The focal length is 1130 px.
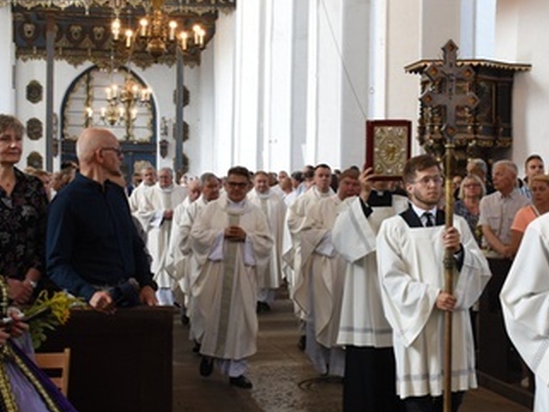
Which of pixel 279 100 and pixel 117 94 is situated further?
pixel 117 94

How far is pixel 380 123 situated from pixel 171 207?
5916 millimetres

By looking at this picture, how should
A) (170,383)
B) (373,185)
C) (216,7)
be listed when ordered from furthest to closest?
(216,7) → (373,185) → (170,383)

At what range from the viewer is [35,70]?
34.2m

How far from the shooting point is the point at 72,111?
34.8 metres

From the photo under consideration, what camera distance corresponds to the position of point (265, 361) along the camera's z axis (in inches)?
427

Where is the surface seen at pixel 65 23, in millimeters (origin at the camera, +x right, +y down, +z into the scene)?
(-6033, -5301, 33534)

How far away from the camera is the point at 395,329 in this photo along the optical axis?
246 inches

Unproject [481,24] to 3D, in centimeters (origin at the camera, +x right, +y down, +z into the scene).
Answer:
(360, -315, 1961)

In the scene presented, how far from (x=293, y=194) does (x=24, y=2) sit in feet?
55.2

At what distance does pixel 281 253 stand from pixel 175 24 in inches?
307

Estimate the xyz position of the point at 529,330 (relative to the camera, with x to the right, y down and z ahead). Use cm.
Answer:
(101, 49, 441)

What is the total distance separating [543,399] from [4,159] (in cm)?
302

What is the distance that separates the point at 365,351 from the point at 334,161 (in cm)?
1152

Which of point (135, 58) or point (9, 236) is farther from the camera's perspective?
point (135, 58)

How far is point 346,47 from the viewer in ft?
61.1

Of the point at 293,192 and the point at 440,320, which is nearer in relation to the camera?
the point at 440,320

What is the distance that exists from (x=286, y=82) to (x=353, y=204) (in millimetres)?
15565

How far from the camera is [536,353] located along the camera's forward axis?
441 cm

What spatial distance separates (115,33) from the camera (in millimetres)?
23680

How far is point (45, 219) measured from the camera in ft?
20.3

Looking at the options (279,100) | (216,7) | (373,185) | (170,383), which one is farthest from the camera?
(216,7)

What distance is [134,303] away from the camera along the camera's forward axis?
5.77 meters
